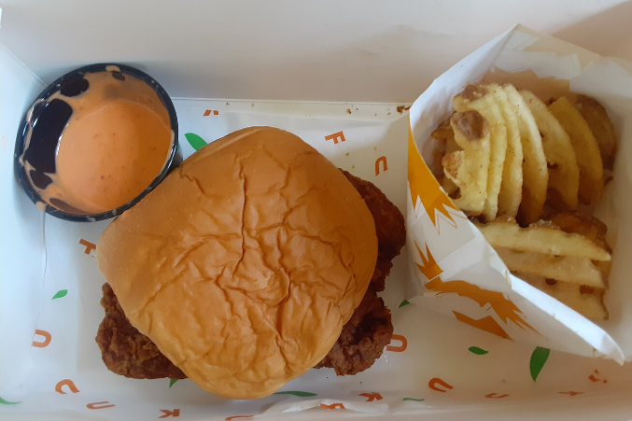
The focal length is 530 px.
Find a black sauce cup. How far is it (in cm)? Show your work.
Pixel: (54, 128)
Opposite edges: (19, 178), (157, 83)
Apparent size = sqrt((157 - 19)^2 + (178 - 83)^2) = 168 px
True size ≈ 7.3 cm
Distance = focal length * true size / apparent size = 530 * 7.3 / 168 = 23.0 cm
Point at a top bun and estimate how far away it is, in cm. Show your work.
Pixel: (243, 261)
Opposite edges: (147, 334), (349, 183)
Apparent size = sqrt((349 - 147)^2 + (334 - 183)^2) = 252 px
True size ≈ 8.7 cm
Distance = focal length * true size / apparent size = 530 * 8.7 / 252 = 18.3 cm
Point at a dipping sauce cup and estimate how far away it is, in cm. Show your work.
Pixel: (96, 142)
Opposite edges: (27, 192), (165, 93)
Apparent size = sqrt((165 - 27)^2 + (192 - 93)^2) = 170 px
True size ≈ 7.5 cm
Distance = focal length * true size / apparent size = 530 * 7.5 / 170 = 23.4 cm
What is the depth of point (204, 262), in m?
0.177
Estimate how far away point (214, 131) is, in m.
0.255
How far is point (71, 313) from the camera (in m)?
0.237
